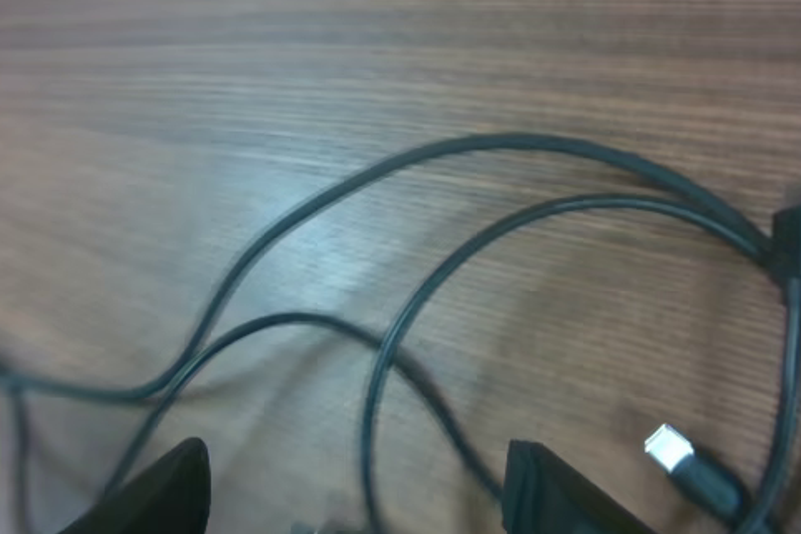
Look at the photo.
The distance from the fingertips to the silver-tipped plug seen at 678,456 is 7.5 cm.
